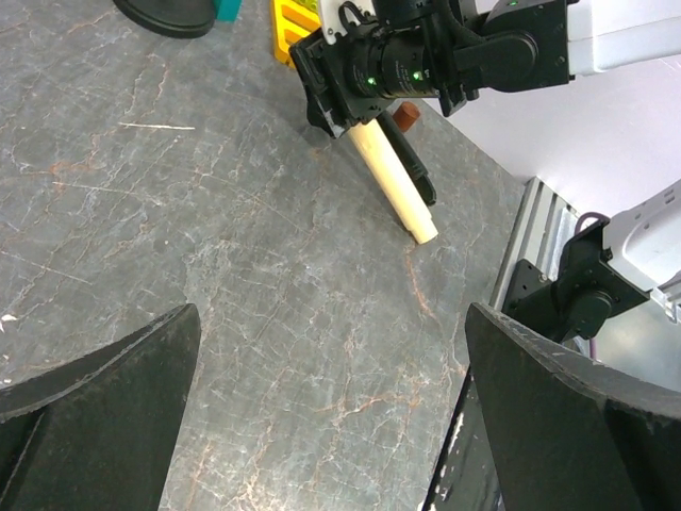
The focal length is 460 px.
> Ranking point (680,386) and point (198,379) by distance from the camera, which comes out farther?
point (680,386)
> depth check: point (478,422) beyond point (546,21)? (Y/N)
Y
> Which is the more faraway one, point (7,347) or point (316,311)?
point (316,311)
